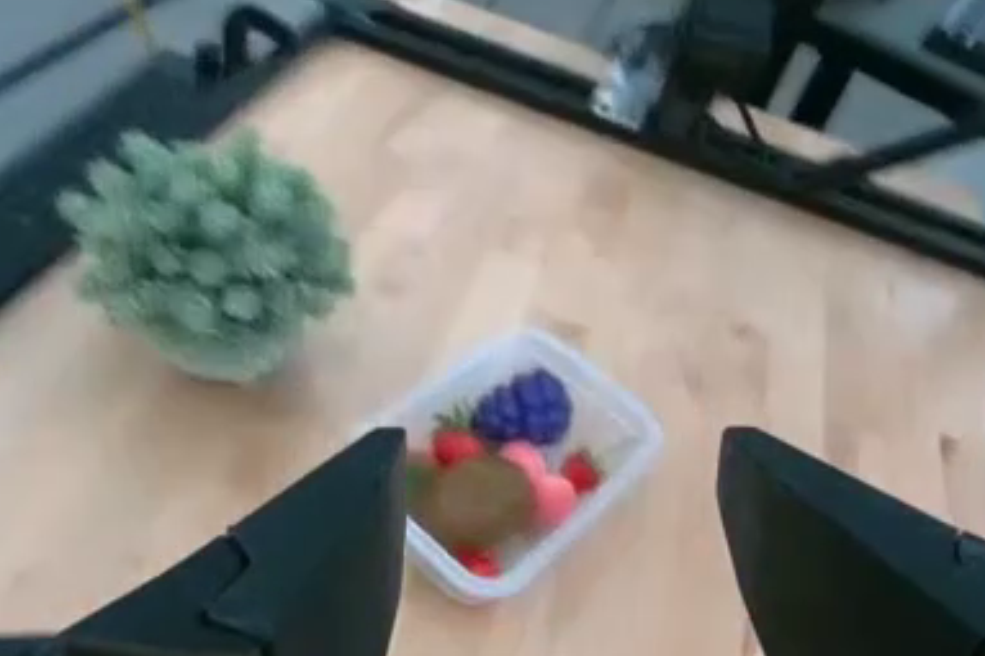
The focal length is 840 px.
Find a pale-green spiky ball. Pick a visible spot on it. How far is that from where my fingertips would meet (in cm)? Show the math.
Where the fingertips would meet: at (572, 472), depth: about 11.0 cm
Pale-green spiky ball: at (212, 243), depth: about 43.5 cm
Ahead = object depth - fingertip depth = 43.5 - 11.0 = 32.5 cm
Right of the fingertips: about -15.8 cm
Down from the fingertips: about -6.3 cm
Straight-line distance = sqrt(ahead^2 + right^2 + down^2) = sqrt(32.5^2 + (-15.8)^2 + (-6.3)^2) = 36.7 cm
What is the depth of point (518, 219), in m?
0.712
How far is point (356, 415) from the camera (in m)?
0.526
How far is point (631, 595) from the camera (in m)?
0.479
